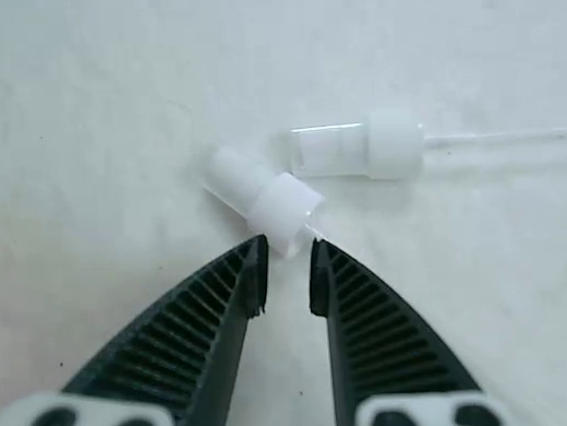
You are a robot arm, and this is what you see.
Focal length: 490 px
the spot at pixel (298, 402) depth (mm):
154
the spot at pixel (564, 423) depth (mm):
143
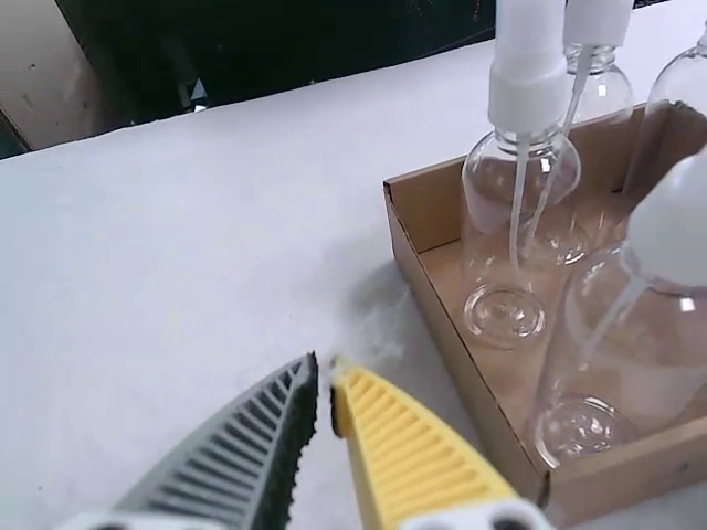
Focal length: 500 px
the spot at pixel (329, 97) depth (mm):
379
the spot at pixel (198, 496) depth (mm):
80
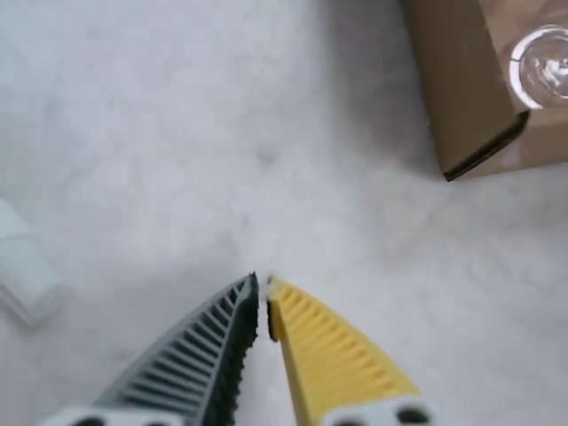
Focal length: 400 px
the spot at pixel (314, 151) depth (mm):
147
the spot at pixel (501, 358) depth (mm):
133
